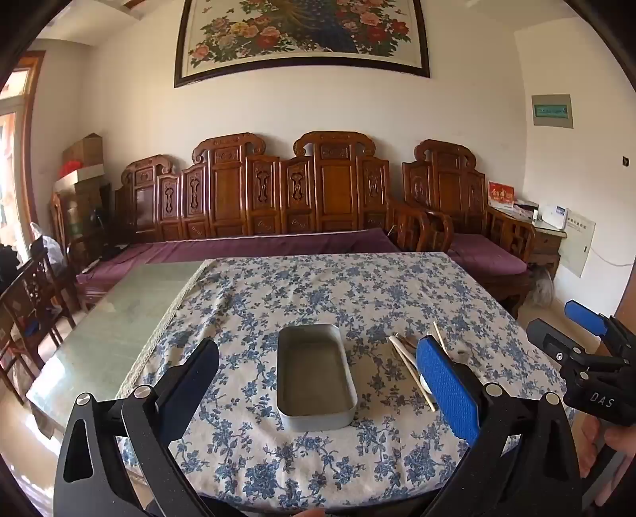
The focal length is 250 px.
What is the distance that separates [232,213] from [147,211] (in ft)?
2.389

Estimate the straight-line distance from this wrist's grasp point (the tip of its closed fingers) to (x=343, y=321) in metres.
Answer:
0.461

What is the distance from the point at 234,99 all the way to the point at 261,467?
1.822 m

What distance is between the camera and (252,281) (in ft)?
2.495

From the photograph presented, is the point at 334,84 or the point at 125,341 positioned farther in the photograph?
the point at 334,84

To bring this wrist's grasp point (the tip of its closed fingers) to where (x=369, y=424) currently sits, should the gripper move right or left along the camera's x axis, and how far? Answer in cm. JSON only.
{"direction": "right", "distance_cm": 8.5}

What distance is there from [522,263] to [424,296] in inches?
37.40

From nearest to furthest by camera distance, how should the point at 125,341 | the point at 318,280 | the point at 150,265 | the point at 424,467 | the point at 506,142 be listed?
the point at 424,467 → the point at 125,341 → the point at 318,280 → the point at 150,265 → the point at 506,142

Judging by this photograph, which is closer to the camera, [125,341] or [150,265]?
[125,341]

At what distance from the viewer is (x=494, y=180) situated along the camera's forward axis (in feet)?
4.907

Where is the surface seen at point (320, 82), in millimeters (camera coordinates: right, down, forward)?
(17, -1228, 1255)

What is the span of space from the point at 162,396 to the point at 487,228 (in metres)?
1.960

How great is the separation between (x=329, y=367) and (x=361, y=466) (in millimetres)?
211

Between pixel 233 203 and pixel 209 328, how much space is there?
1144mm

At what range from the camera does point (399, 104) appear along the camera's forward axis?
1.312 metres

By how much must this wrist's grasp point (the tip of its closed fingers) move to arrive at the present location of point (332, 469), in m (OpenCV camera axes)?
(0.022, 0.252, 0.135)

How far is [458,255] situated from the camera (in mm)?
1114

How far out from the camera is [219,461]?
26.4 centimetres

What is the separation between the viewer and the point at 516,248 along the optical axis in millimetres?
1185

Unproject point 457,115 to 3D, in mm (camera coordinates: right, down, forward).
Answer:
(1032, -1144, 1310)

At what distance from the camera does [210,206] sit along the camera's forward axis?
4.884 ft

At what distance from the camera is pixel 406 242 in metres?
1.204

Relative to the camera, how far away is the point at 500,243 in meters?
1.321

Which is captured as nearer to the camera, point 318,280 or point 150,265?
point 318,280

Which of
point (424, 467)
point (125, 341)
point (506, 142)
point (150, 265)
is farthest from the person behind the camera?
point (506, 142)

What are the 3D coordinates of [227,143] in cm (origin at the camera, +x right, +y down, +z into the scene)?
(-59.2, -83.5, 137.7)

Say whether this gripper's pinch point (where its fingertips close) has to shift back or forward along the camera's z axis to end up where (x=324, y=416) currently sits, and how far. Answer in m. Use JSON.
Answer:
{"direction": "forward", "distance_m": 0.176}
